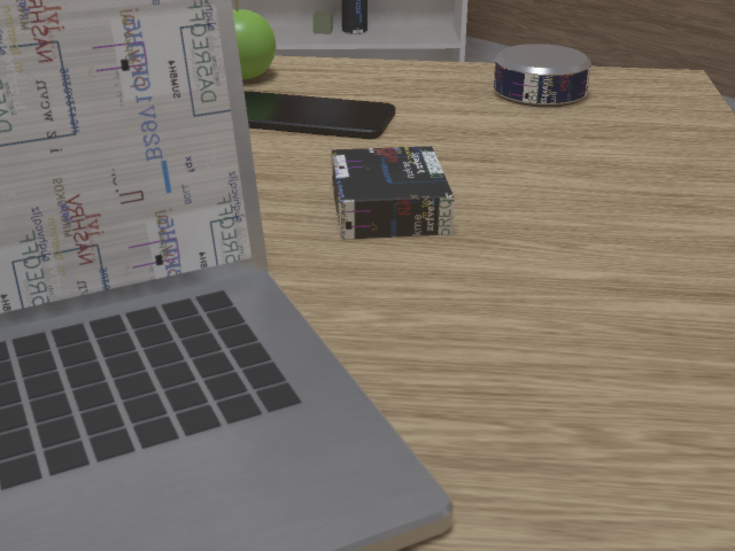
Tell me if the phone at column 317, row 115 is nearer to the camera than 60 cm. Yes or no?
no
Identify whichever of the box at column 391, row 193 and the can at column 541, row 75 lies farther from the camera.
I think the can.
What distance separates the spot at pixel column 637, row 429 from the camera?
Close to 42.3 cm.
If you measured straight from the can at column 541, row 75 to the phone at column 317, row 115 with a ruler, what would you get?
Roughly 19.7 cm.
What's the distance to the spot at pixel column 75, row 207 from the camera position?
Its depth is about 47.5 cm.
